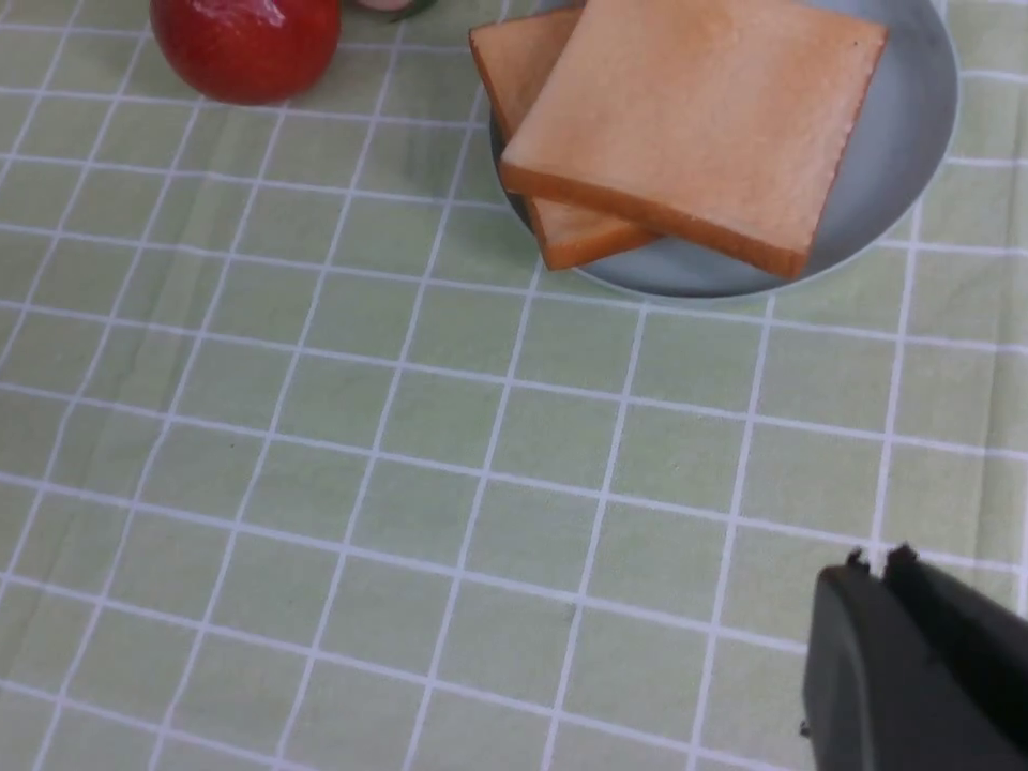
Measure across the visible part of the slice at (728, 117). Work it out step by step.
Actual size ≈ 11.5 cm
Endpoints: (555, 63), (843, 154)
Size in the image = sqrt((843 - 555)^2 + (154 - 63)^2) = 302 px
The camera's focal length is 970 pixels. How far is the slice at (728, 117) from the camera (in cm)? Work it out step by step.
Distance from the camera = focal length * actual size / size in the image = 970 * 11.5 / 302 = 36.9 cm
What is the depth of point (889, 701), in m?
0.084
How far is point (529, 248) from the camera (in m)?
0.418
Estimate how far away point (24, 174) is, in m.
0.503
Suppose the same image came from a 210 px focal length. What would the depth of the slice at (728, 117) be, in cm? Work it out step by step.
Distance from the camera = focal length * actual size / size in the image = 210 * 11.5 / 302 = 8.0 cm
